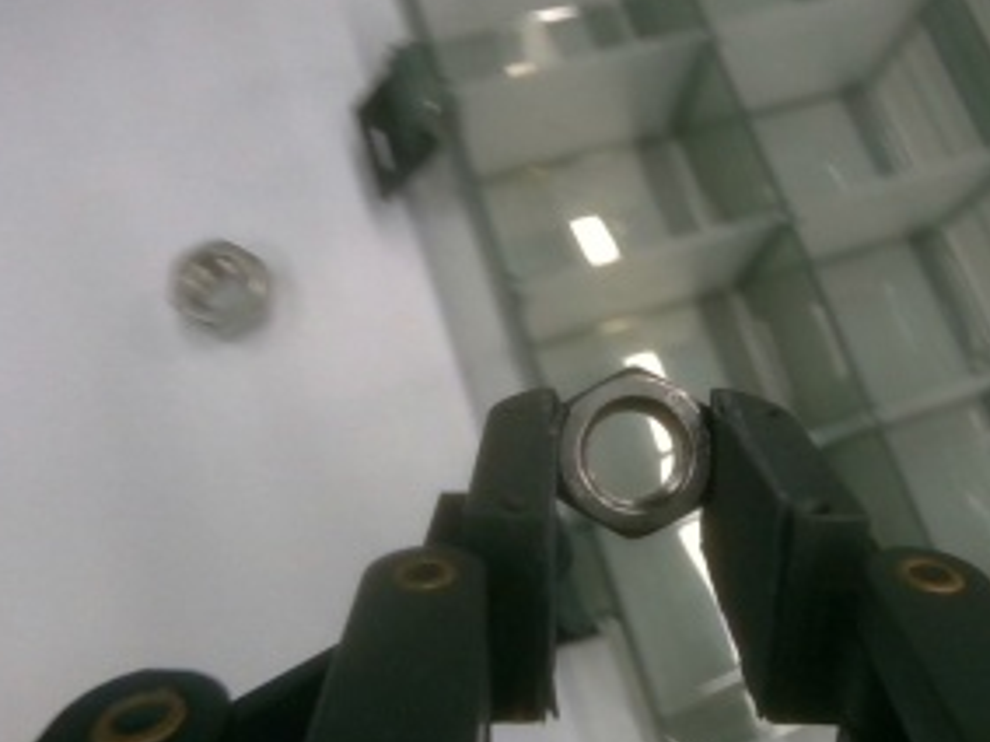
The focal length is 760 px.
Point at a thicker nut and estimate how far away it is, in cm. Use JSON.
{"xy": [631, 390], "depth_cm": 8.8}
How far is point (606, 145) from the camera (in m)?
0.206
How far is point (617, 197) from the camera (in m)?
0.208
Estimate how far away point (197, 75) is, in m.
0.208
